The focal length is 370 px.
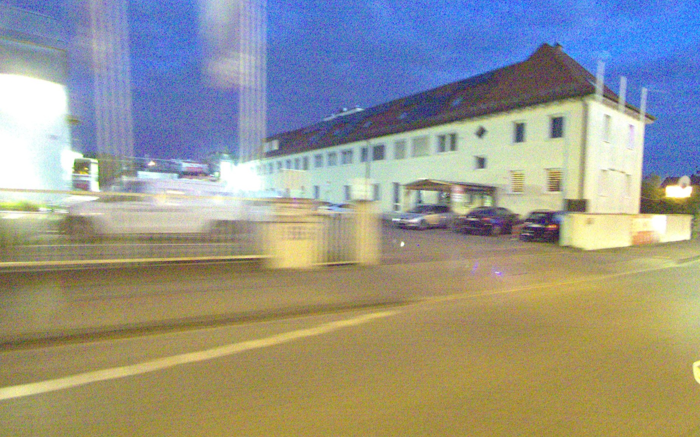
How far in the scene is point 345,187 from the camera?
3763 centimetres

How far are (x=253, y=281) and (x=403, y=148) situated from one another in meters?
25.6

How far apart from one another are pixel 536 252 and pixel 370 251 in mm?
7022

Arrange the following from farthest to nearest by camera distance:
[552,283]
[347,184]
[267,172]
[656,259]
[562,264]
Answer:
[267,172], [347,184], [656,259], [562,264], [552,283]

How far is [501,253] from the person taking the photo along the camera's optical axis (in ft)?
39.0

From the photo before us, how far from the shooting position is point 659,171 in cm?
2432

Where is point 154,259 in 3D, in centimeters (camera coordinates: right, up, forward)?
(-422, -86, 805)

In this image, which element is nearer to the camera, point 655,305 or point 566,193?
point 655,305

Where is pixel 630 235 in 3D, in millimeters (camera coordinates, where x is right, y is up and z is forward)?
(13214, -790, 17164)

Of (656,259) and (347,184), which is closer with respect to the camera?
(656,259)

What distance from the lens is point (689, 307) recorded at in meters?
6.39

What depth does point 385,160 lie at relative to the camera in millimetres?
32778

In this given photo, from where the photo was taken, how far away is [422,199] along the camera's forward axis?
2870 cm

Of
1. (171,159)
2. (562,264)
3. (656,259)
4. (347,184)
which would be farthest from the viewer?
(171,159)

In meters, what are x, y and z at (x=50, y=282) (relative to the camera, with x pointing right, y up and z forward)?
(-4.90, -1.01, 6.12)

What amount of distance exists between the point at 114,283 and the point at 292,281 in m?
3.02

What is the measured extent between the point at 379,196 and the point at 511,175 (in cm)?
1296

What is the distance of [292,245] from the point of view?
797 cm

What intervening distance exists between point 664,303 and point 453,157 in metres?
20.8

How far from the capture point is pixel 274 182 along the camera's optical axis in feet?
168

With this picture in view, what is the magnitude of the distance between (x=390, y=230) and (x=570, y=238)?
8921 mm

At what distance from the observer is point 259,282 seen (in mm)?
6943

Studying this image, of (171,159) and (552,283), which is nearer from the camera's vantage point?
(552,283)
